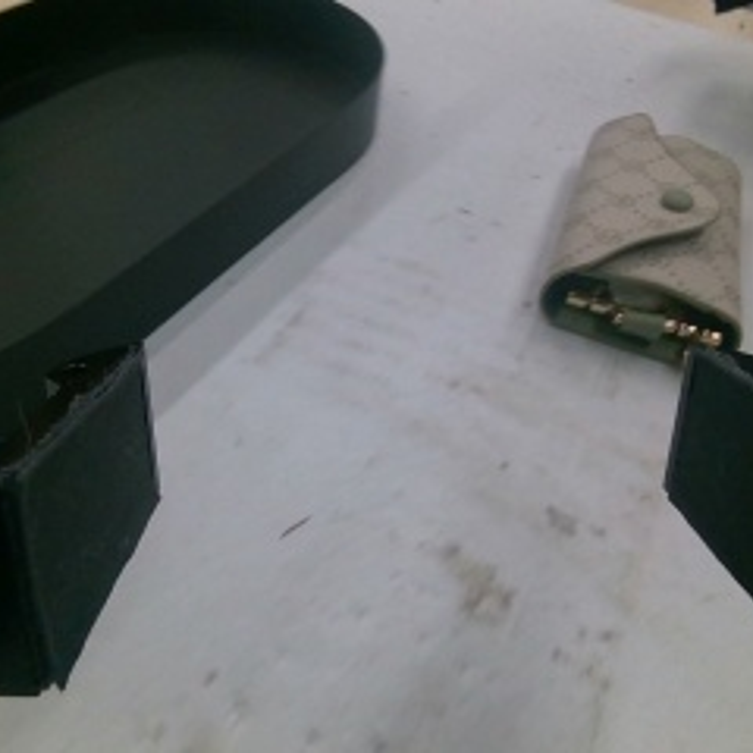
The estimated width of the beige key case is 5.7 cm.
